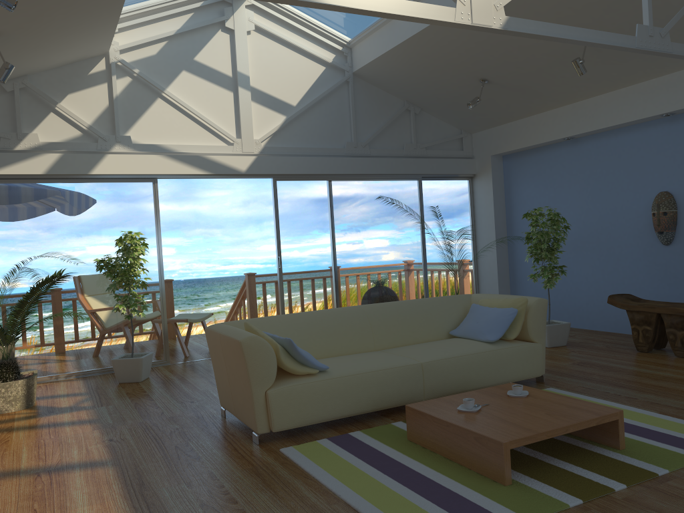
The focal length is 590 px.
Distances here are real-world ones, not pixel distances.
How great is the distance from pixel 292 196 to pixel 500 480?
4.74m

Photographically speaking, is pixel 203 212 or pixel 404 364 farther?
pixel 203 212

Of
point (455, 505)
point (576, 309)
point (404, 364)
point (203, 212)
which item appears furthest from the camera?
point (203, 212)

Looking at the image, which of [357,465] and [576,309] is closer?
[357,465]

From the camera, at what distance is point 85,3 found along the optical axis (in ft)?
15.0

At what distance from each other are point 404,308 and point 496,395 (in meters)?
1.42

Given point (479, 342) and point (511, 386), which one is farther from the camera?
point (479, 342)

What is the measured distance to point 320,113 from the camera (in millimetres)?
7122

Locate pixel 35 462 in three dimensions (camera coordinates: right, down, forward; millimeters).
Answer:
(-1764, 1187, 3412)

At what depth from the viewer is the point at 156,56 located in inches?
246

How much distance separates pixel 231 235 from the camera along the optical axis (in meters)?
13.2

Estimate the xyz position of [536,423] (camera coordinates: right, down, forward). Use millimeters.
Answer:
(950, 813, 2889)

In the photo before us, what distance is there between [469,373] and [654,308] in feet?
7.29

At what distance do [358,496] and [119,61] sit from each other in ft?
16.8

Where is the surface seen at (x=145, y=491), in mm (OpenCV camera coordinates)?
(-957, 1145, 2881)

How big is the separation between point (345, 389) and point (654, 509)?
1.79 metres

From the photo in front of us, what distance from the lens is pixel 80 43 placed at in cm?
541

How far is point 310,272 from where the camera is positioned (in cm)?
700

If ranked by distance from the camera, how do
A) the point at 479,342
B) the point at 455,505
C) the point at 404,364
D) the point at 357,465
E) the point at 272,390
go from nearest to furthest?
the point at 455,505 < the point at 357,465 < the point at 272,390 < the point at 404,364 < the point at 479,342

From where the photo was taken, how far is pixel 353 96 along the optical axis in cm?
725

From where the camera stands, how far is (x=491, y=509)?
2.43 meters

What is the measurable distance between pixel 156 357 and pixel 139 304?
0.97 meters

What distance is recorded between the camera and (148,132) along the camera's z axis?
20.4 ft
